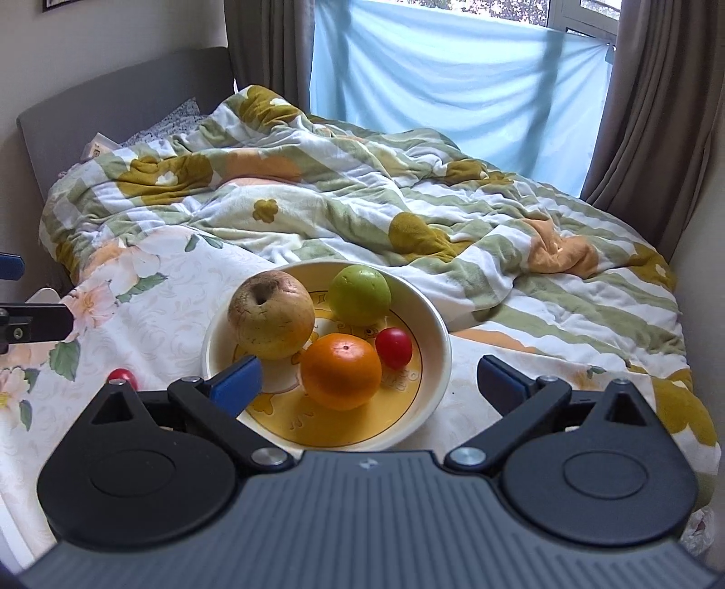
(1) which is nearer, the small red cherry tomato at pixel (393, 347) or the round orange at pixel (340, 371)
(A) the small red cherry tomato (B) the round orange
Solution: (B)
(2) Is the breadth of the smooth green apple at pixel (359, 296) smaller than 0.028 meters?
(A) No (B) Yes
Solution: (A)
